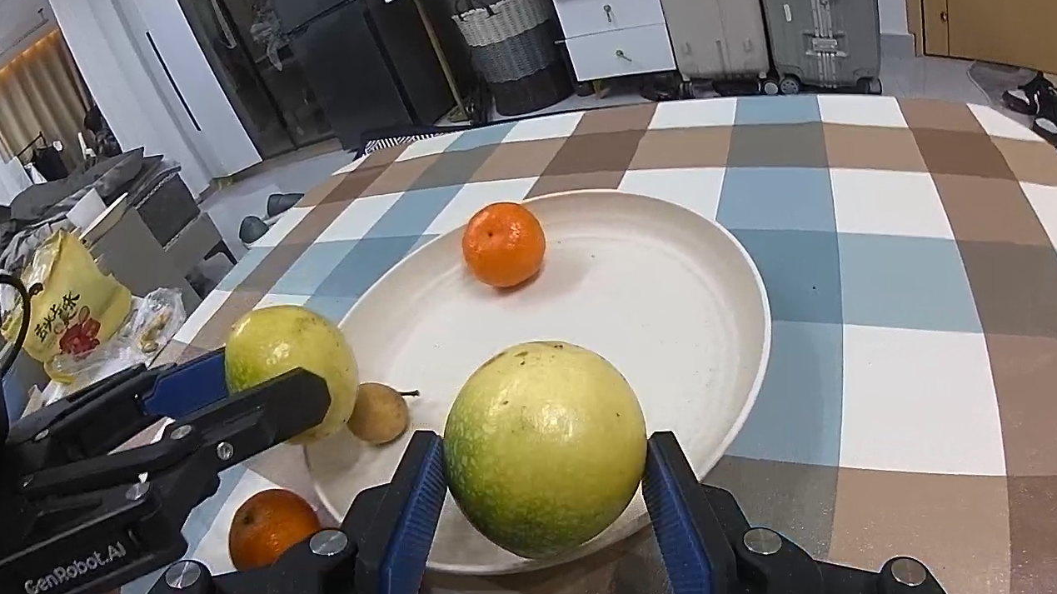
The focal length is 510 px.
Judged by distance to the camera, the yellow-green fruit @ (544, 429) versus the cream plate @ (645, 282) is closer.
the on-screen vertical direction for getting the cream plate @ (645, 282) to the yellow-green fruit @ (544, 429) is down
